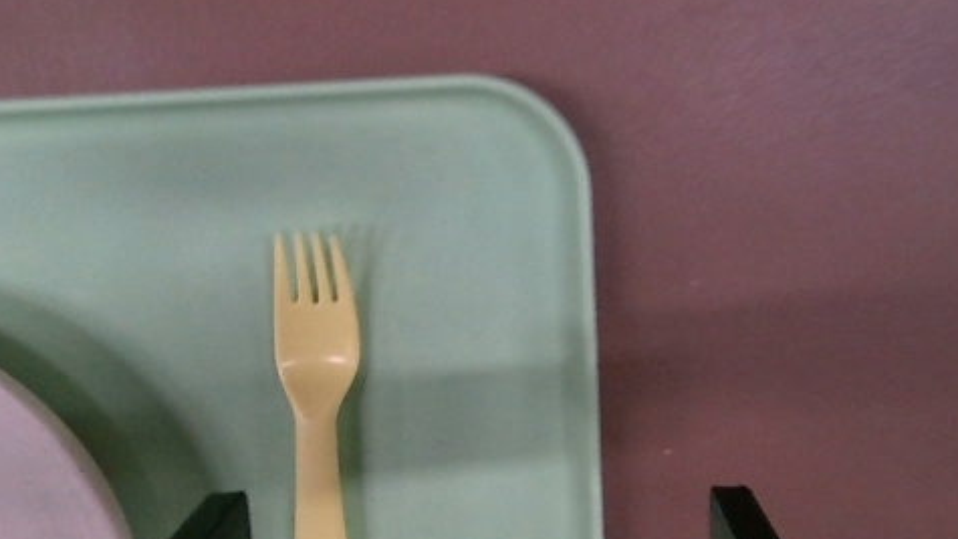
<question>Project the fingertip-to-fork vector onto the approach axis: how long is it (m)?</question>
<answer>~0.071 meters</answer>
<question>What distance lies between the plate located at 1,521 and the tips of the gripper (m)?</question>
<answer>~0.177 meters</answer>
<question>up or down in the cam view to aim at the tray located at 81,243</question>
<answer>Up</answer>
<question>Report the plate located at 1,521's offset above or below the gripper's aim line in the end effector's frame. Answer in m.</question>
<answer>Down: 0.044 meters</answer>
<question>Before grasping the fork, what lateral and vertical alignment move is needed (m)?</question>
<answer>Left: 0.053 meters; up: 0.022 meters</answer>
